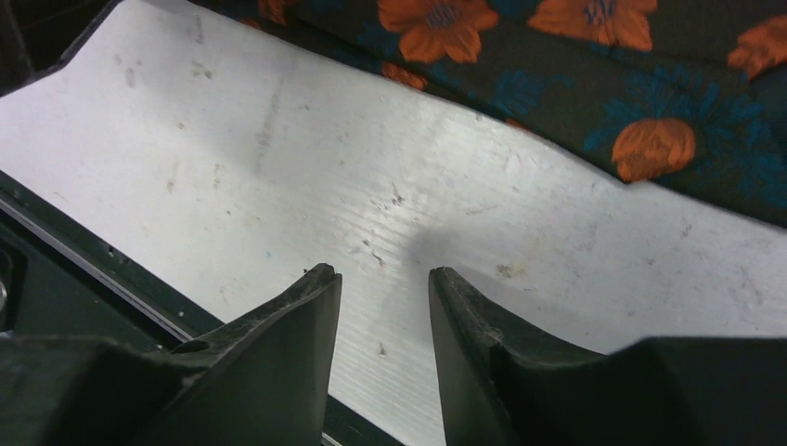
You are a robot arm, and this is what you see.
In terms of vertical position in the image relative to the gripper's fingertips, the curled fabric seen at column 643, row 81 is further up.
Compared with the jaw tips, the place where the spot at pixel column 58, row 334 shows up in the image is lower.
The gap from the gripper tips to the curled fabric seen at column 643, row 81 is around 111 millimeters.
